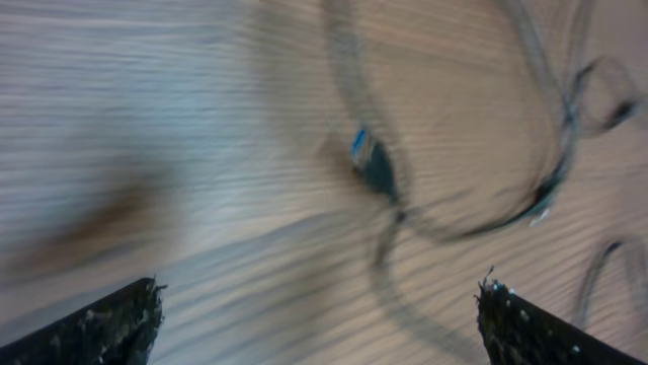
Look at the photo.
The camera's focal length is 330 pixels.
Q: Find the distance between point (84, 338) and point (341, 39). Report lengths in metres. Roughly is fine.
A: 0.17m
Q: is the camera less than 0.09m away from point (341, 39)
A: No
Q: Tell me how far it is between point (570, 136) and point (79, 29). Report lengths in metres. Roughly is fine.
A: 0.36m
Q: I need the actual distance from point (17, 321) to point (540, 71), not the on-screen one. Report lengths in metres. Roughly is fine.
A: 0.36m
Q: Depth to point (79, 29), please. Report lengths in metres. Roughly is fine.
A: 0.13m
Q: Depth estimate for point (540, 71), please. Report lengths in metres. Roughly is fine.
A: 0.27m
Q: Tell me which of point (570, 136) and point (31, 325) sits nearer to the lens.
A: Point (31, 325)
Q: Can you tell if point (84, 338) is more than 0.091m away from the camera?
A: No
